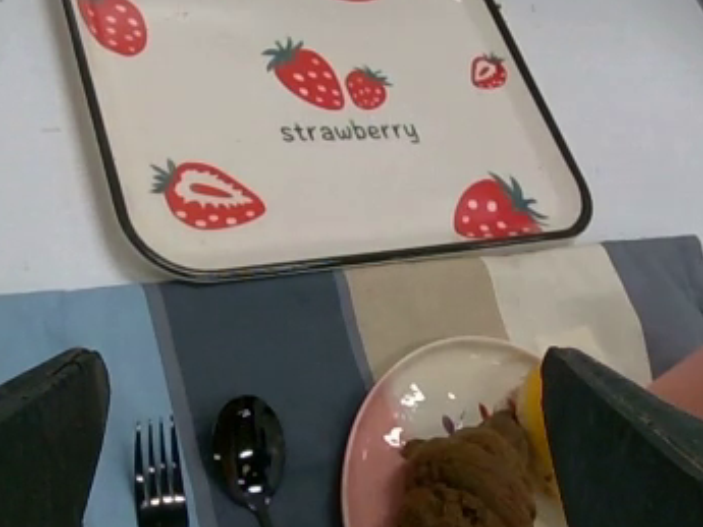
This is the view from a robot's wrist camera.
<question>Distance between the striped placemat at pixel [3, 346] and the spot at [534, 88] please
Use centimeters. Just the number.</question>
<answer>44</answer>
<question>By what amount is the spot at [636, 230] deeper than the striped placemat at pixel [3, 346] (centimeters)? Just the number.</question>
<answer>26</answer>
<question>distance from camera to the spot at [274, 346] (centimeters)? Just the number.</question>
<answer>43</answer>
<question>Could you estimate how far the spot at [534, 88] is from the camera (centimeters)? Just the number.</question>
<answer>64</answer>
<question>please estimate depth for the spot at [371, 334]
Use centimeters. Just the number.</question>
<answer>47</answer>
